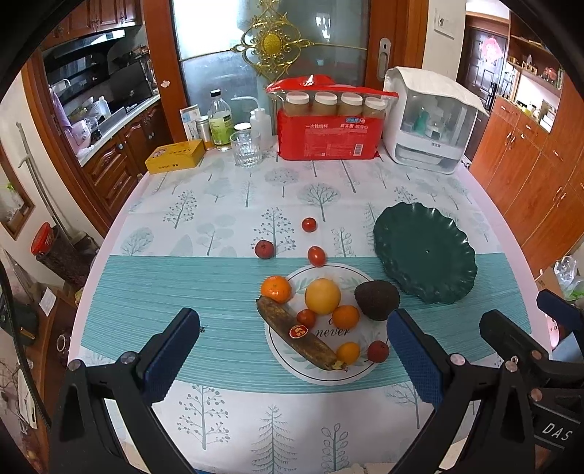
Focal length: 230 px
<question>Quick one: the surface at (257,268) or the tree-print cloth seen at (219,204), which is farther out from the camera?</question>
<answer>The tree-print cloth seen at (219,204) is farther.</answer>
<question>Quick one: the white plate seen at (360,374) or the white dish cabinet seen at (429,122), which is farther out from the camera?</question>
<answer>The white dish cabinet is farther.</answer>
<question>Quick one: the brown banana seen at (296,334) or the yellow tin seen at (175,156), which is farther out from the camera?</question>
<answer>The yellow tin is farther.</answer>
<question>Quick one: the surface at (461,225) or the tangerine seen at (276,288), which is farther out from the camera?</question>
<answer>The surface at (461,225) is farther.</answer>
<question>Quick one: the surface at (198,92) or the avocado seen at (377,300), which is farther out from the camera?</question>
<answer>The surface at (198,92) is farther.</answer>
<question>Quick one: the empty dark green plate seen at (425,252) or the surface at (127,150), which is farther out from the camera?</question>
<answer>The surface at (127,150) is farther.</answer>
